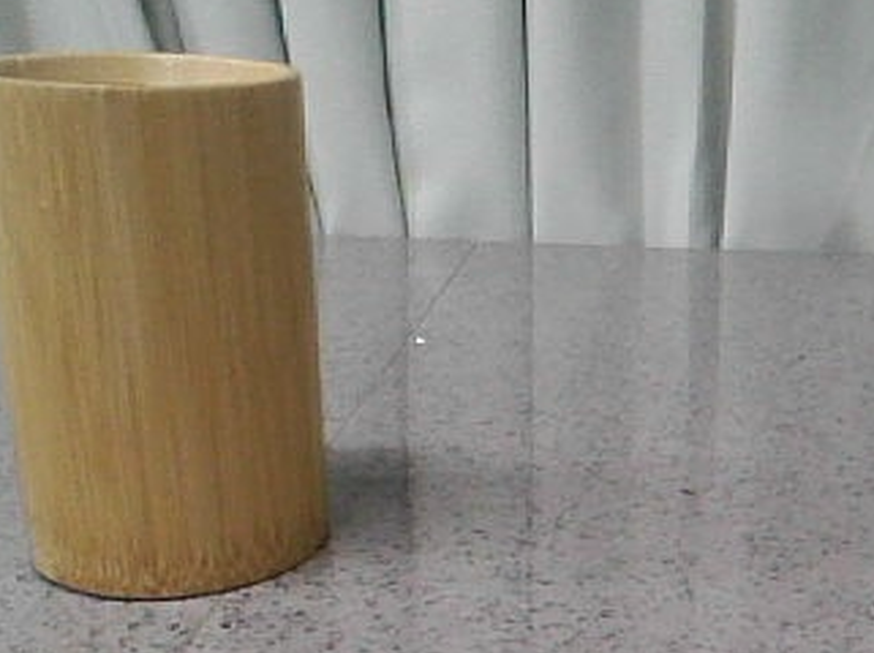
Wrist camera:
Tell me how long the bamboo cylinder is, end to end. (in millimeters) Digits only. 149
